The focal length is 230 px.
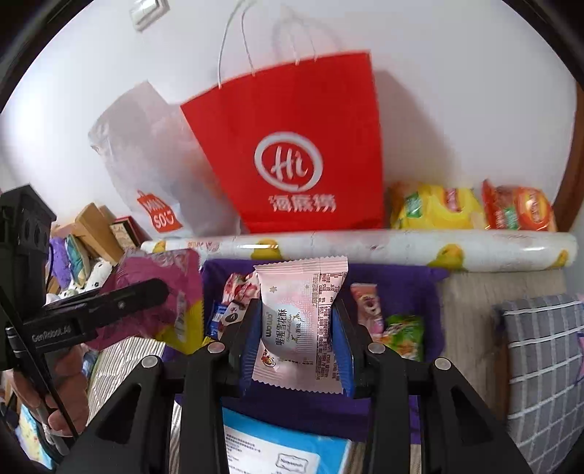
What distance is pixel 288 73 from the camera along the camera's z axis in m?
0.169

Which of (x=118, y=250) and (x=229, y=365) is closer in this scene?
(x=229, y=365)

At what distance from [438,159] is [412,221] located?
5.31 inches

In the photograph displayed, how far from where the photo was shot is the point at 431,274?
0.239m

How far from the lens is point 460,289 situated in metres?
0.253

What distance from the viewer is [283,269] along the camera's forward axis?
125 mm

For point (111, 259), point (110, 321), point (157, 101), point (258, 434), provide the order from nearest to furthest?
point (110, 321) → point (258, 434) → point (157, 101) → point (111, 259)

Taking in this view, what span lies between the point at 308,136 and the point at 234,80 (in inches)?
4.15

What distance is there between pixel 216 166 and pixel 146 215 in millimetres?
217

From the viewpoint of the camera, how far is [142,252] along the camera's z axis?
0.151 m

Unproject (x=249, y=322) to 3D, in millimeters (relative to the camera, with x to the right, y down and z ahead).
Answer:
(-21, 33, 96)

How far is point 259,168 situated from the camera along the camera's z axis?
27.2 centimetres

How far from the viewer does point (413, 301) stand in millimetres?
246

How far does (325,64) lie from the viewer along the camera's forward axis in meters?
0.156

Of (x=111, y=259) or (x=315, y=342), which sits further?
(x=111, y=259)

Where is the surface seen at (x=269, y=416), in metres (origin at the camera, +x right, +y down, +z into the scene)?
(-0.029, 0.184, 0.193)

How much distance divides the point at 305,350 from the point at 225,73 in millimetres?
391
